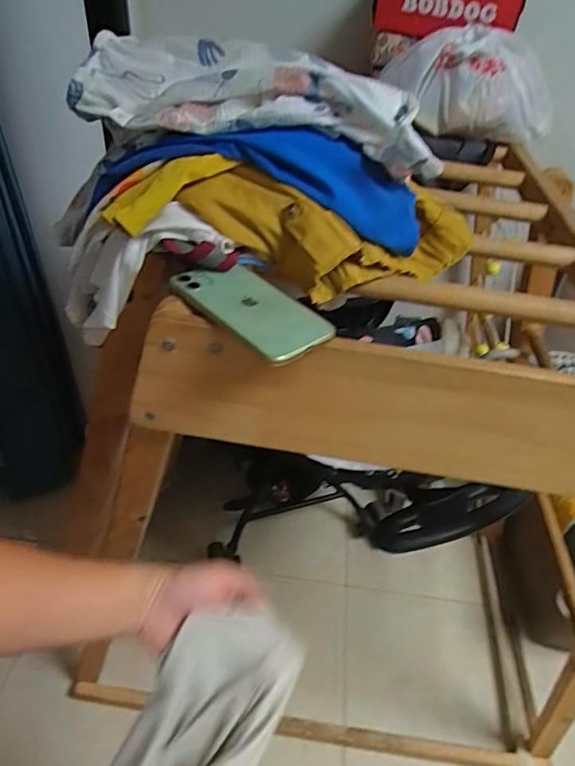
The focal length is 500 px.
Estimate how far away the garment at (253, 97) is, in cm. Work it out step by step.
Edges: (66, 87), (428, 146)
Actual size parallel to the image plane ~ 37.5 cm
Size in the image = sqrt((428 - 66)**2 + (146 - 87)**2) = 367 px
Depth = focal length * actual size / size in the image = 500 * 37.5 / 367 = 51.1 cm
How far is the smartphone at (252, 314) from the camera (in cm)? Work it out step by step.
Edges: (170, 279), (334, 336)
Actual size parallel to the image plane ~ 15.3 cm
Size in the image = sqrt((334 - 170)**2 + (336 - 279)**2) = 174 px
Depth = focal length * actual size / size in the image = 500 * 15.3 / 174 = 44.0 cm
